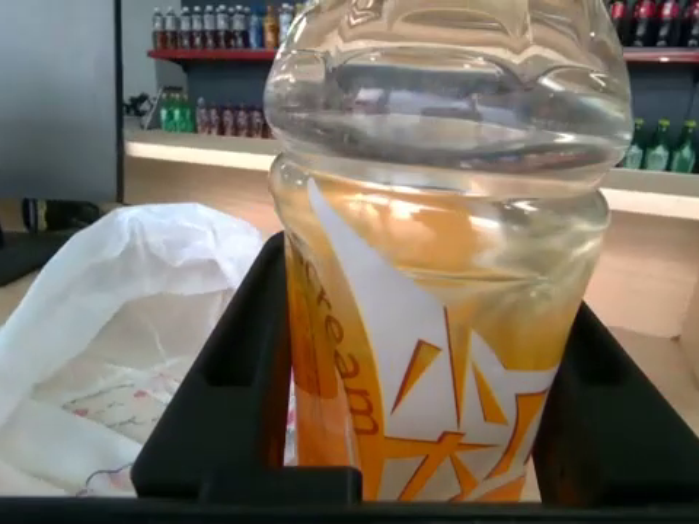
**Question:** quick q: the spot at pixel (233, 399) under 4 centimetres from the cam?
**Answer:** no

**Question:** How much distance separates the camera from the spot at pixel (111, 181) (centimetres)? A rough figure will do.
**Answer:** Roughly 64 centimetres from the viewpoint.

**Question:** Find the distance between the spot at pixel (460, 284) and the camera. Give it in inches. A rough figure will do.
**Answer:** I'd say 3 inches.

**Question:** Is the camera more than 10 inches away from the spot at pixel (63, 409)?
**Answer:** yes

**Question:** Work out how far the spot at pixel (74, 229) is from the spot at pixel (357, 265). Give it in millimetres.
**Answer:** It's about 890 millimetres.

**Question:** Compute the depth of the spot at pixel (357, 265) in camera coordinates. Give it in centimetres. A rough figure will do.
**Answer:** 7 centimetres, roughly.

